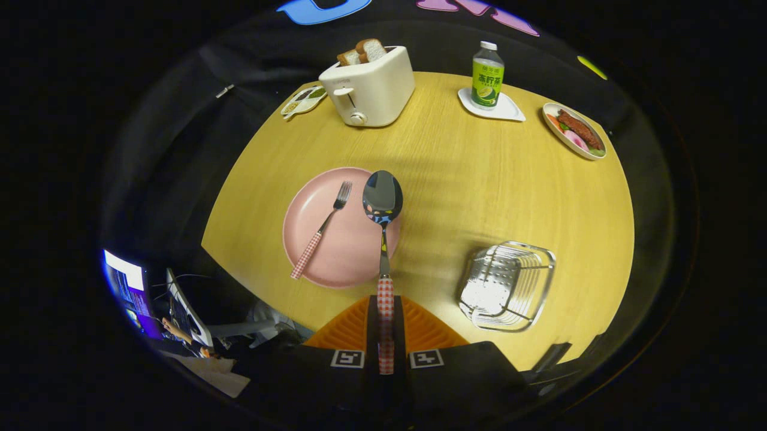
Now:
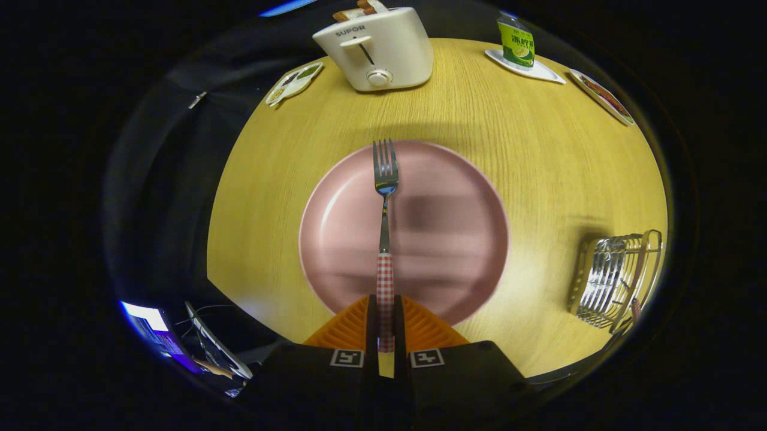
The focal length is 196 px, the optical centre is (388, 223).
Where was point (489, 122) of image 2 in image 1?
[423, 159]
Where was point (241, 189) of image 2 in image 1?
[249, 180]
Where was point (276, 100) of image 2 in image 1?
[289, 113]
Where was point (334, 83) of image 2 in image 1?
[332, 111]
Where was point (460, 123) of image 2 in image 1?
[401, 159]
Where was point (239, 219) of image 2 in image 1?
[243, 202]
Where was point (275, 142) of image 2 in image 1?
[282, 151]
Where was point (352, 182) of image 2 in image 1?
[322, 190]
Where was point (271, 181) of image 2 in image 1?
[273, 179]
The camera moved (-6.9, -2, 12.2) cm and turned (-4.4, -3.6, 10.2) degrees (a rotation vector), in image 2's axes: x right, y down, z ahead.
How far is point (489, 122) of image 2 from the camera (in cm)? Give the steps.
Match in image 1: (423, 159)
Lens distortion: too large to triangulate
Depth by eye ≈ 18.4 cm
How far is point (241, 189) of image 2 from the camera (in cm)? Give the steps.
Match in image 1: (249, 180)
Lens distortion: too large to triangulate
Depth by eye ≈ 30.3 cm
